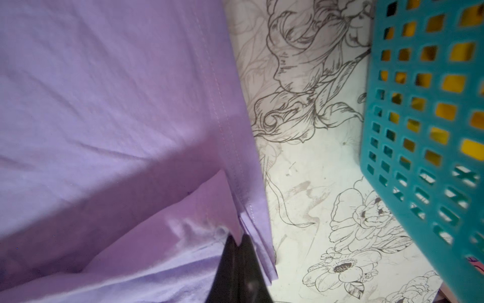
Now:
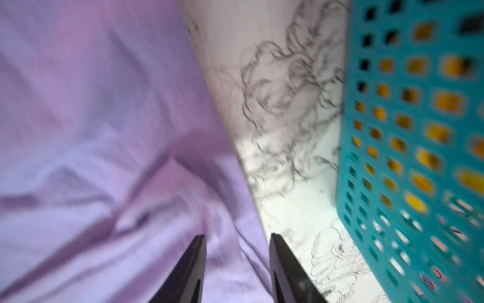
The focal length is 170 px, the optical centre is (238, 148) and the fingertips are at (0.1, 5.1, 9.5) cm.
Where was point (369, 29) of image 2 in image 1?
out of view
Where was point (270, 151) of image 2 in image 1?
[291, 90]
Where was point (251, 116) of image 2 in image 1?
[274, 49]
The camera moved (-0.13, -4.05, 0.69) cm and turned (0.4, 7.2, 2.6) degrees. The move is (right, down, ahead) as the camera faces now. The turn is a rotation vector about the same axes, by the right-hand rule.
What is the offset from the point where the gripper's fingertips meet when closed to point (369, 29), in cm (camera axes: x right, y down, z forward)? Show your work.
Same point in image 1: out of view, so can't triangulate
Depth ≈ 8.4 cm
Right of the camera ≈ 6.5 cm
Down from the camera ≈ -5.5 cm
Offset = (right, down, depth) - fingertips = (6.5, -5.5, 8.4) - (0.1, 5.1, 9.5) = (6.4, -10.6, -1.1) cm
Would closing now pinch that exact spot? no
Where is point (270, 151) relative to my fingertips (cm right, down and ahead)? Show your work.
Same point in image 1: (291, 90)
Lens distortion: small
Corrected for the turn = (291, 90) rotated by (-0.4, -7.2, -2.6) degrees = (266, 91)
Parallax in y = 91 - 151 = -60 px
Pixels from centre = 91 - 148 = -57 px
Depth = (focal length × move down - pixels from centre × move ahead) / parallax = (170 × (-4.05) - (-57) × 0.69) / (-60) = (-688.5 - (-39.33)) / (-60) = -649.17 / (-60) = 10.8 cm
Right of the camera = (x - centre x) × depth / focal length = (270 - 238) × 10.8 / 170 = 2.0 cm
Down from the camera = (y - centre y) × depth / focal length = (151 - 148) × 10.8 / 170 = 0.2 cm
Offset = (right, down, depth) - fingertips = (2.0, 0.2, 10.8) - (0.1, 5.1, 9.5) = (1.9, -4.9, 1.3) cm
Would closing now pinch that exact spot? no
